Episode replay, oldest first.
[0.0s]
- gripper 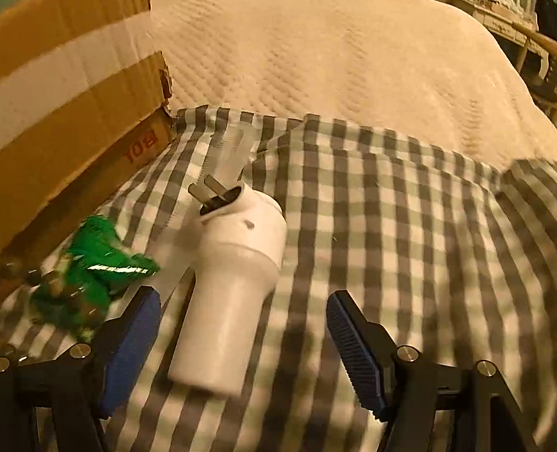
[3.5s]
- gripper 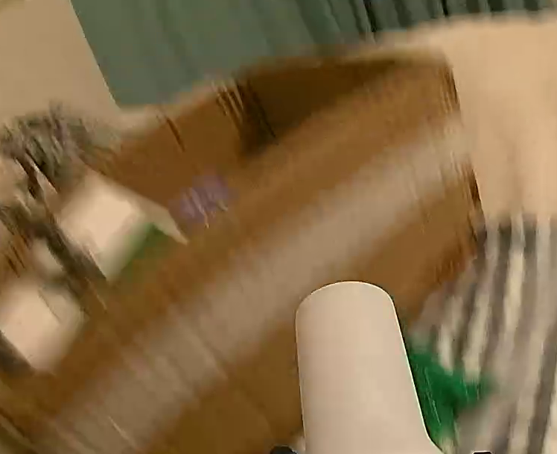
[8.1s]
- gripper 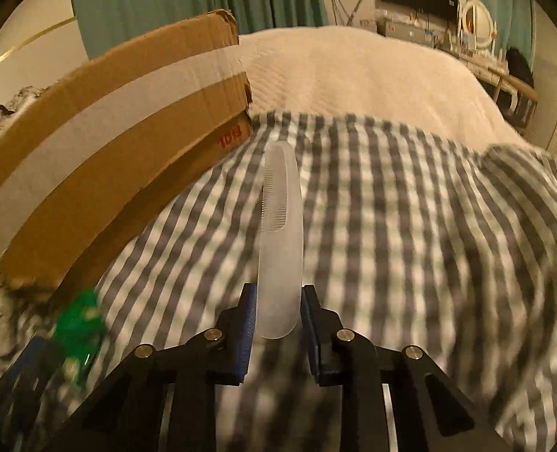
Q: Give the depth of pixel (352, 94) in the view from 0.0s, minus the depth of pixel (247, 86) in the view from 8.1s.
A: 4.8 centimetres.
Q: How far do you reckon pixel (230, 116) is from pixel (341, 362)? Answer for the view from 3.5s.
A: About 33.0 centimetres.
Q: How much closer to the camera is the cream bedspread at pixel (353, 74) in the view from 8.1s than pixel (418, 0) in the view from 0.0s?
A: 10.0 centimetres.
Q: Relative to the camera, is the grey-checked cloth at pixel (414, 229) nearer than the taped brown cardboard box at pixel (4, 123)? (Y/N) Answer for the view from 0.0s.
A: N.
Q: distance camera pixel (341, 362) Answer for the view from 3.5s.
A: About 11.6 centimetres.
